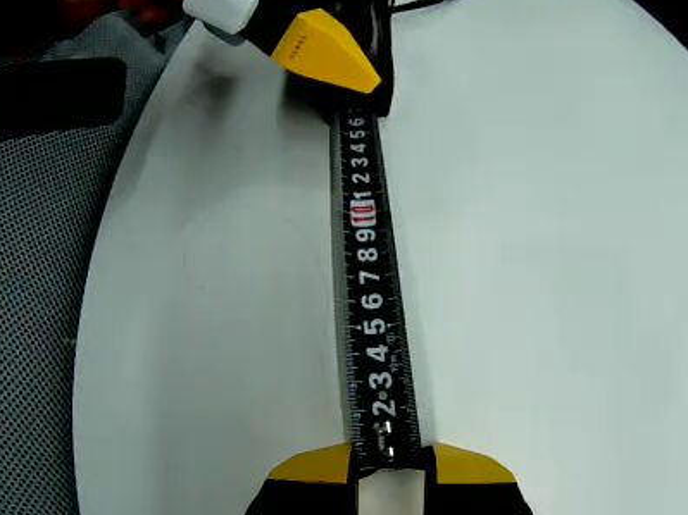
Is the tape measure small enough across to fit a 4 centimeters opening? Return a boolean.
true

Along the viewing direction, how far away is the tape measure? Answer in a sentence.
I'd estimate 10.7 centimeters.

